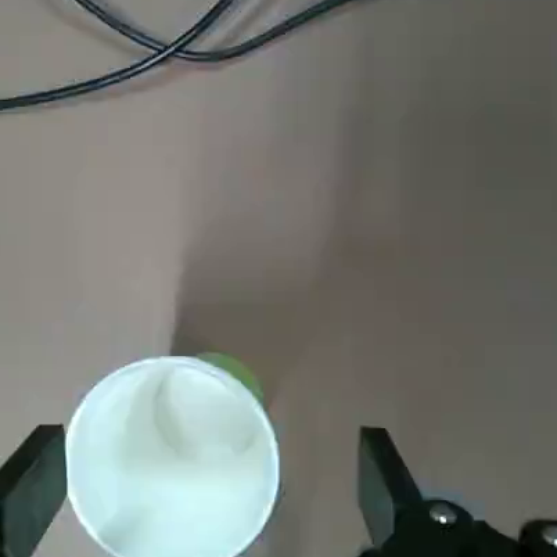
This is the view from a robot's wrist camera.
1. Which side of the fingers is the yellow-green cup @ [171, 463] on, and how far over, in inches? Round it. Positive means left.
1
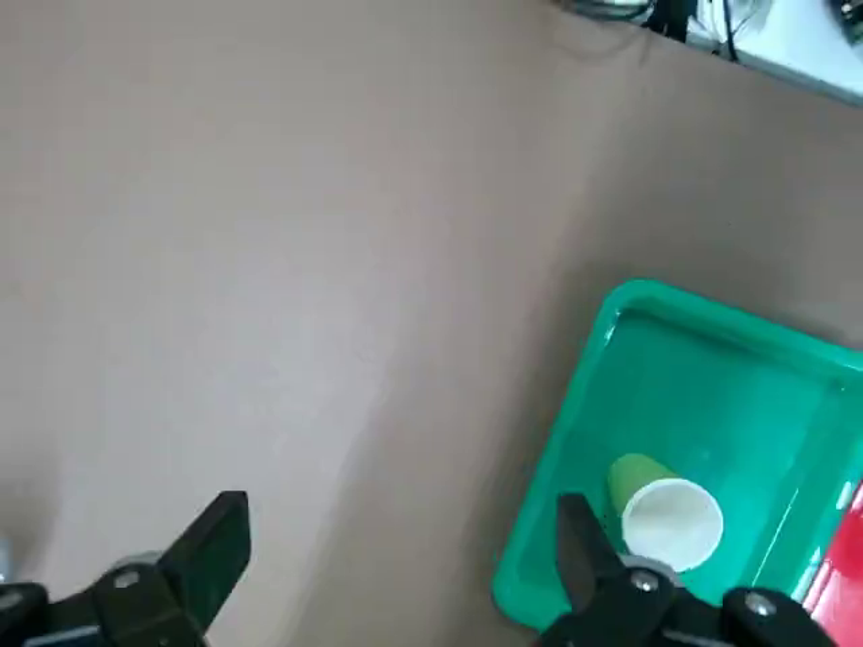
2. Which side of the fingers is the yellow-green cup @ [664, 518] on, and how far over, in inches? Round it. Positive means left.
-7
